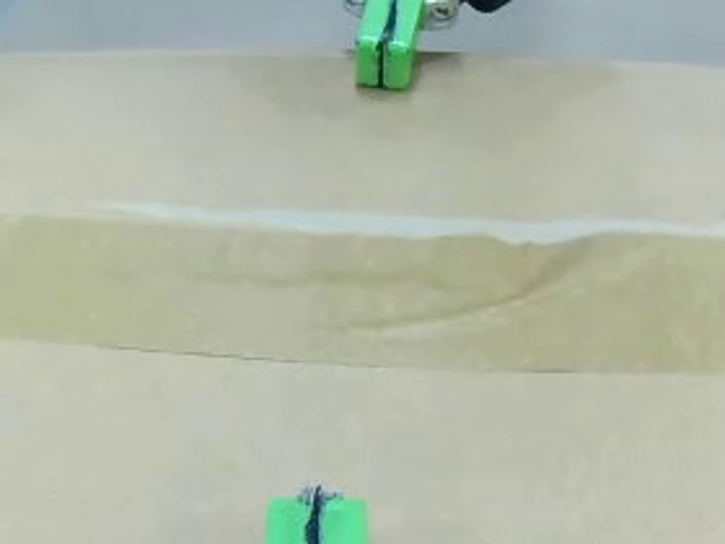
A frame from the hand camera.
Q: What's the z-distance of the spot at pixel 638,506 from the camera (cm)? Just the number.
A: 18.1
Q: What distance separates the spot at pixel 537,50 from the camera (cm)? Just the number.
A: 54.6
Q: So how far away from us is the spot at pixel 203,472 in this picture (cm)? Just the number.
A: 18.6
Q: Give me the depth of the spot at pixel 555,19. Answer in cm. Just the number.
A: 58.1
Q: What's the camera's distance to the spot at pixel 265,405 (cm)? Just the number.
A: 20.1
